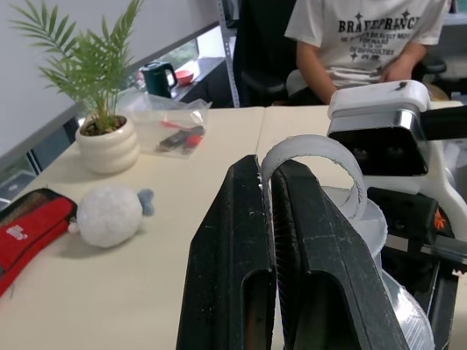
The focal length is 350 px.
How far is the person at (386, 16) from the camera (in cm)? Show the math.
Physical size: about 47.8 cm
Edge pixels: (290, 16), (444, 16)
Size in the image = 444 - 290 = 154 px
Distance = focal length * physical size / size in the image = 350 * 47.8 / 154 = 108.6 cm
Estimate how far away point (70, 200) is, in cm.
48.1
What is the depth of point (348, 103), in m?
0.166
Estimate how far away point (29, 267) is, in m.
0.411
